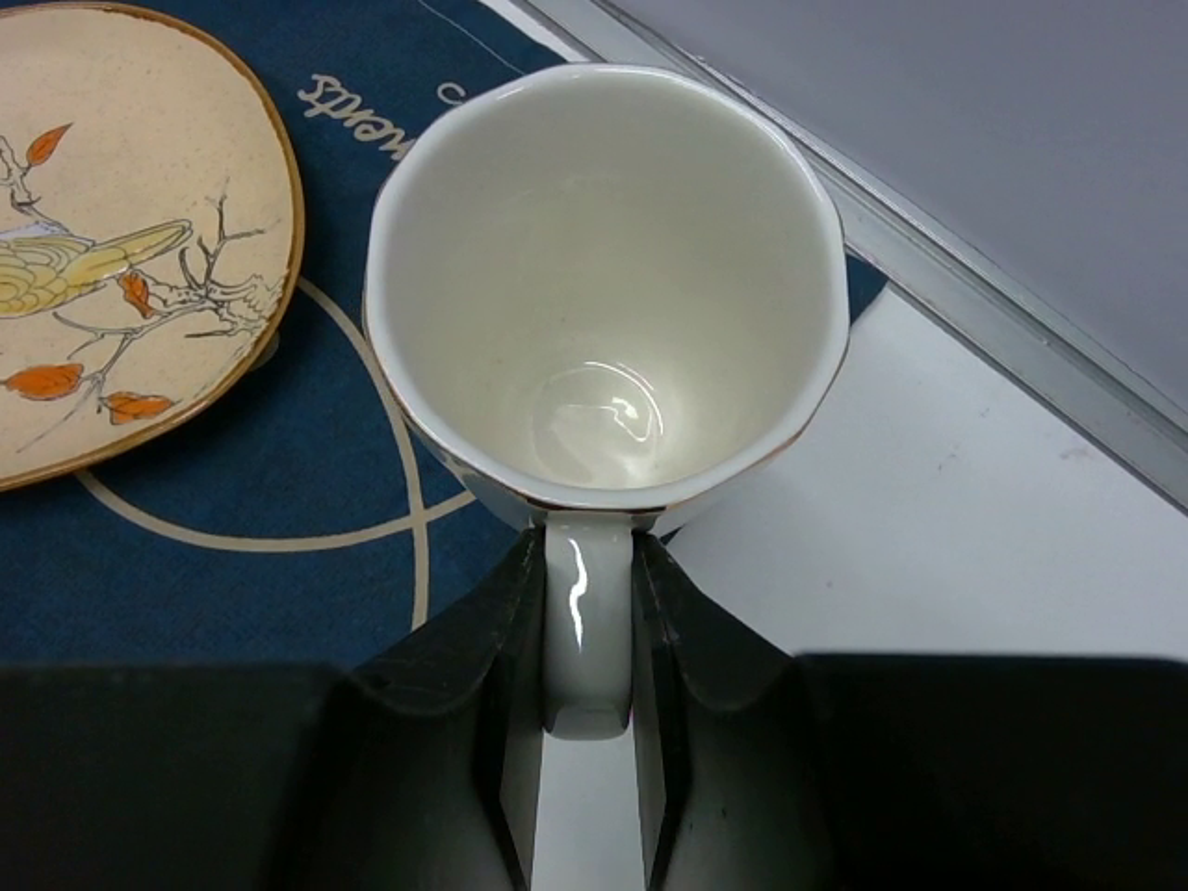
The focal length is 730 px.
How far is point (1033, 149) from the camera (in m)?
0.249
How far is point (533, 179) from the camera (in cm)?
14.7
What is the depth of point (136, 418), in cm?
24.4
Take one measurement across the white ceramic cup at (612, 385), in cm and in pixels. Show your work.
Actual size ≈ 7.6 cm
Endpoints: (445, 462), (845, 279)
Apparent size = sqrt((845 - 445)^2 + (462 - 279)^2) = 440 px
